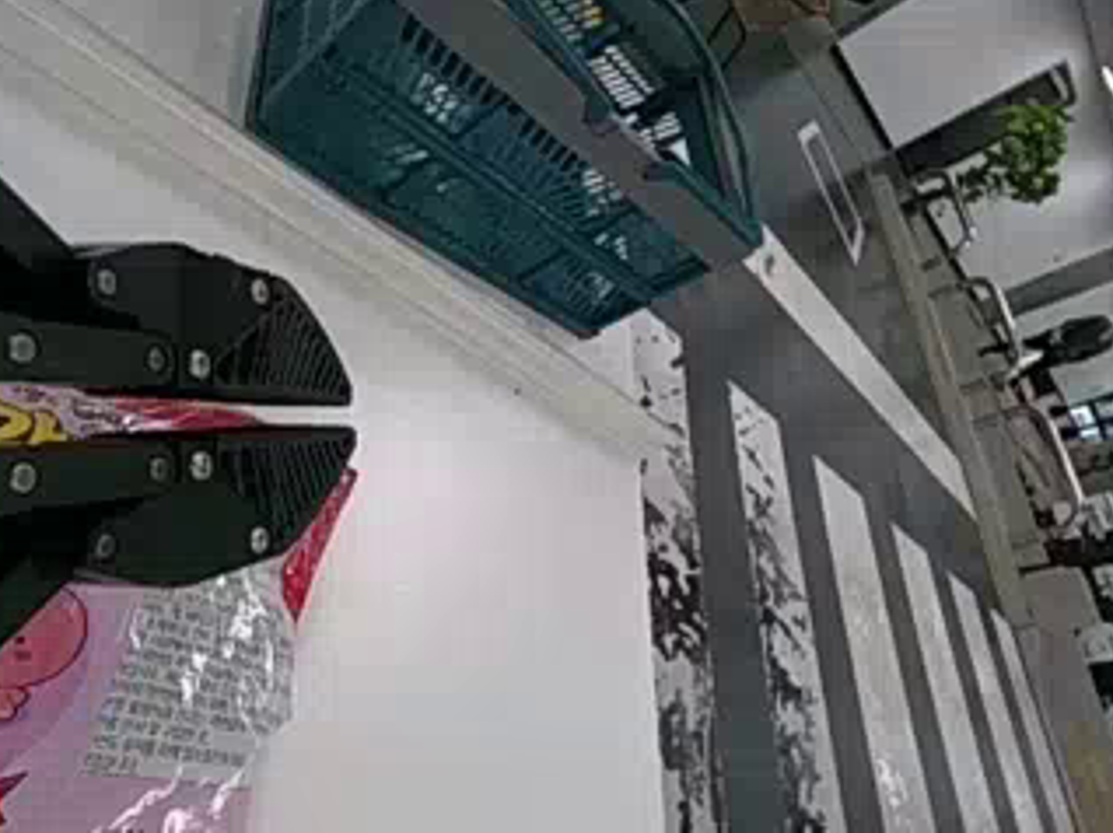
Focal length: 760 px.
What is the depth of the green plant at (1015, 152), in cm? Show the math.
True size ~ 87.6 cm
Endpoints: (1015, 106), (1015, 197)
Size in the image = 197 - 106 = 91 px
Depth = focal length * true size / size in the image = 760 * 87.6 / 91 = 731.6 cm
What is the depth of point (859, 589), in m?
3.205
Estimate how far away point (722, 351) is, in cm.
292.6
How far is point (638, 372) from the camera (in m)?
2.305
